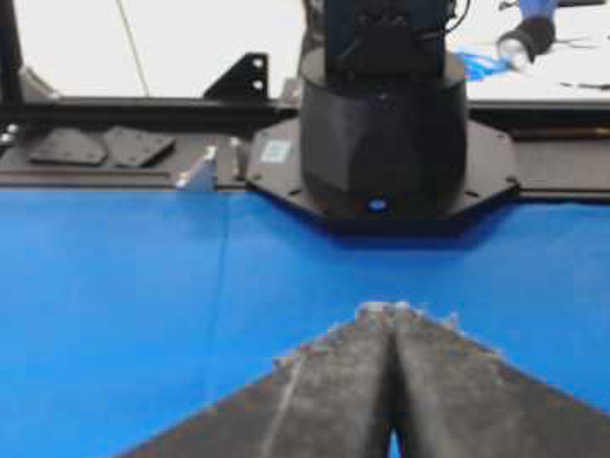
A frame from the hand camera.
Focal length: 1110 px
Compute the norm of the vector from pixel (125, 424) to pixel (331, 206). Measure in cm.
~23 cm
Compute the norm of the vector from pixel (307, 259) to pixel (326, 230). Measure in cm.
~3 cm
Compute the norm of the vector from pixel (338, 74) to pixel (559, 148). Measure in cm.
~23 cm
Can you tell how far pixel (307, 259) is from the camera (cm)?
~73 cm
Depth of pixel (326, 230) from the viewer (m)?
~0.75 m
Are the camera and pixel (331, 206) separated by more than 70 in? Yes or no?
no
